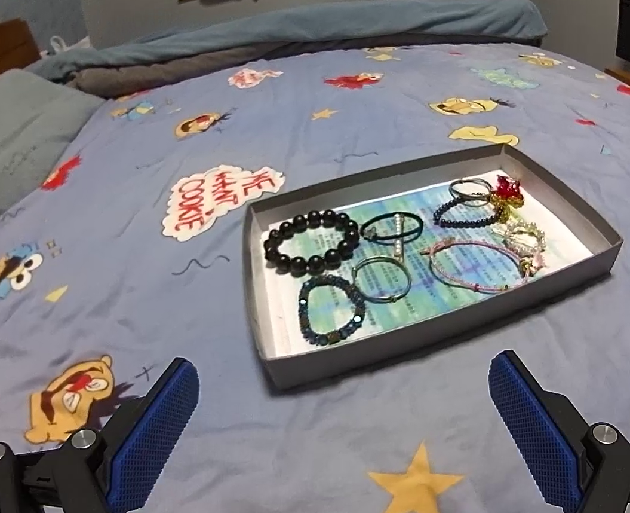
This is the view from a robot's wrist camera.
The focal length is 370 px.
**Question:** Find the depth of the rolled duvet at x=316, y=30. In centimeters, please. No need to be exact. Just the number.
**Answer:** 101

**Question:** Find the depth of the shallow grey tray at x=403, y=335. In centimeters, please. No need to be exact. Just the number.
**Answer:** 22

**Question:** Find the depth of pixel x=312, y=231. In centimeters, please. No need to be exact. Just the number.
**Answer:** 36

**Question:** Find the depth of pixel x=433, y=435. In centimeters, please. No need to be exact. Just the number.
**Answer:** 19

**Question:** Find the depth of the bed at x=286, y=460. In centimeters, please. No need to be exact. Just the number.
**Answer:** 19

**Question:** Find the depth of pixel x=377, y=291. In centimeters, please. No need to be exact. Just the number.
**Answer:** 28

